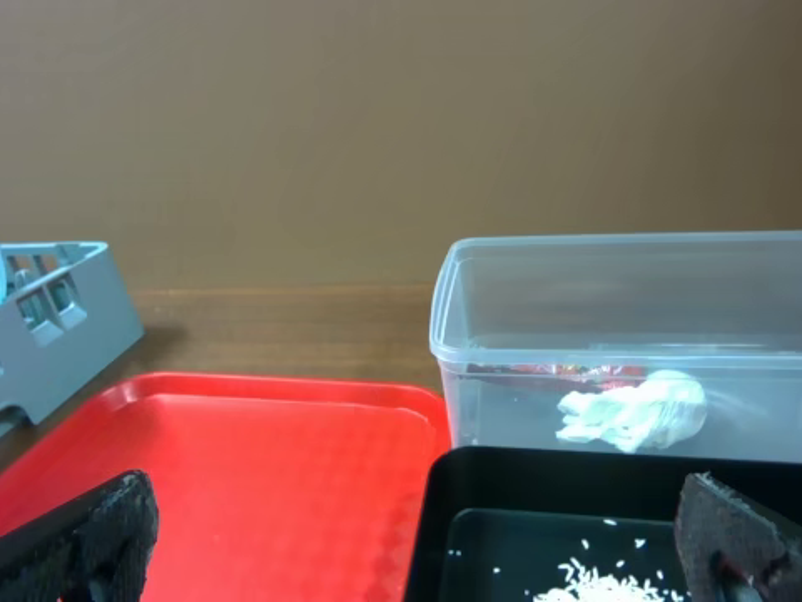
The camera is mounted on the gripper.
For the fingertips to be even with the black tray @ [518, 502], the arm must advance 0.17 m.
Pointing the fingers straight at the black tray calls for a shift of 0.06 m to the right and 0.17 m down.
